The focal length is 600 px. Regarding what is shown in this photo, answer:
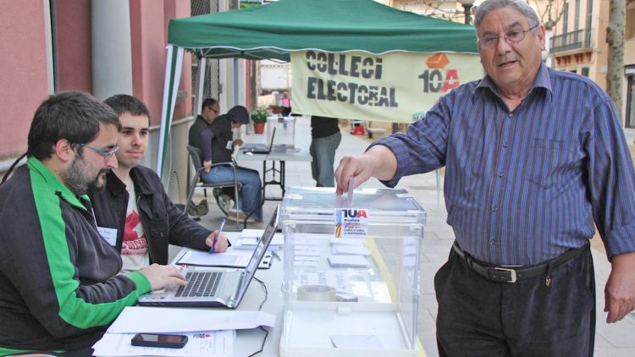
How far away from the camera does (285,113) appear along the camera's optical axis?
13.8 m

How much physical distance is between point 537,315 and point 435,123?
78cm

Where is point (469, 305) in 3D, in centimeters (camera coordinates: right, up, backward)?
(54, -46, -215)

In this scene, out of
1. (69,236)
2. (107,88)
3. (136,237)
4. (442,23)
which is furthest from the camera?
(442,23)

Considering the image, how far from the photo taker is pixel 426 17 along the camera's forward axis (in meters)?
6.67

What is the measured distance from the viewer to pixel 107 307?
202 cm

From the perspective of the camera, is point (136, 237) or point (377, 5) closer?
point (136, 237)

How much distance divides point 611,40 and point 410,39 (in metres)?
1.97

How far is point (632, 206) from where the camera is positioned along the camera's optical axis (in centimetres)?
194

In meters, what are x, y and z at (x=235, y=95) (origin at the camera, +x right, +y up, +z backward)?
(-2.48, 2.53, -18.27)

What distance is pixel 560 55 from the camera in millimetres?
41281

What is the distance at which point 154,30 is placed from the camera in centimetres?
666

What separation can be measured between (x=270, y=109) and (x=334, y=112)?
2300 cm

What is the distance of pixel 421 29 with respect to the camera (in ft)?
20.4

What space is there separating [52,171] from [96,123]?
0.74 feet

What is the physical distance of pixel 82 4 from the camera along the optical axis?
5168mm

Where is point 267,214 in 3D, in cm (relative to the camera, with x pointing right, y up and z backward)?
(-65, -47, -788)

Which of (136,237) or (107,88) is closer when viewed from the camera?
(136,237)

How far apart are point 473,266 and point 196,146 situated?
537 centimetres

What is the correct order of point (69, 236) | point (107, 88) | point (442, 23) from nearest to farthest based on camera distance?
point (69, 236) → point (107, 88) → point (442, 23)

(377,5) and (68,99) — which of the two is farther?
(377,5)

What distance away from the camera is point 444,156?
2.33 meters

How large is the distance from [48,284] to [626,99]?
34.0m
